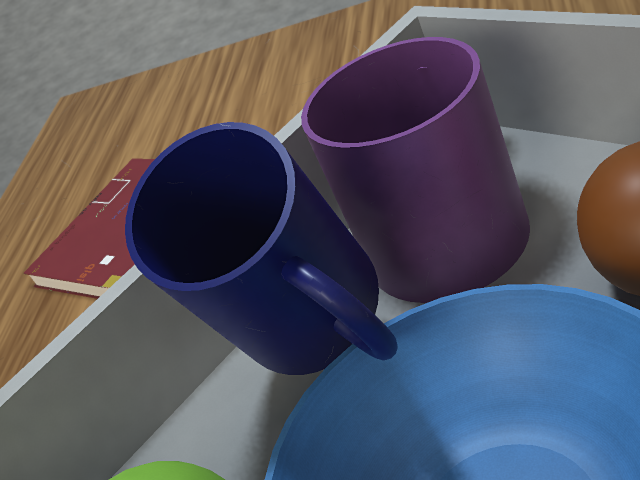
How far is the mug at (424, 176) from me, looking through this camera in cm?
39.6 centimeters.
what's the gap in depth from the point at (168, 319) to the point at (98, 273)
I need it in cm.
12.0 centimeters.
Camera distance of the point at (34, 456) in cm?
40.4 centimeters.
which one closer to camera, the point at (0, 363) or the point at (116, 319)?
The point at (116, 319).
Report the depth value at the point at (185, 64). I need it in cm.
78.6 centimeters.
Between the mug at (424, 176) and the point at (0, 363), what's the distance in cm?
30.0 centimeters.
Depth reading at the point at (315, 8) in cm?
270.9 centimeters.
